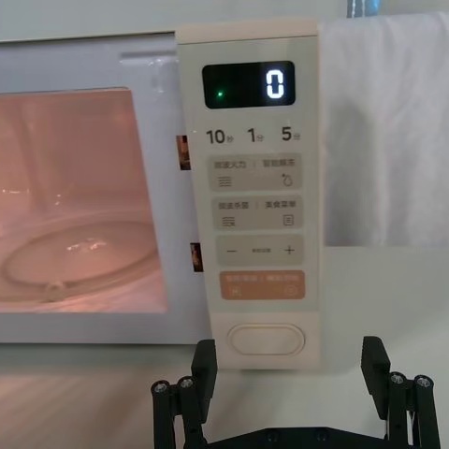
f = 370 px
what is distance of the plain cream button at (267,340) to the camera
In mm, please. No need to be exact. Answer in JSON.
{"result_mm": 273}
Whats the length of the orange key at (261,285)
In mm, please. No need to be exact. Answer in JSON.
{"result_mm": 59}
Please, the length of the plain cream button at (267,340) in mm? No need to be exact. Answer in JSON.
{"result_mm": 56}
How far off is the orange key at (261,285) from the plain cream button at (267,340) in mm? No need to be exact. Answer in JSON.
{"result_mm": 47}
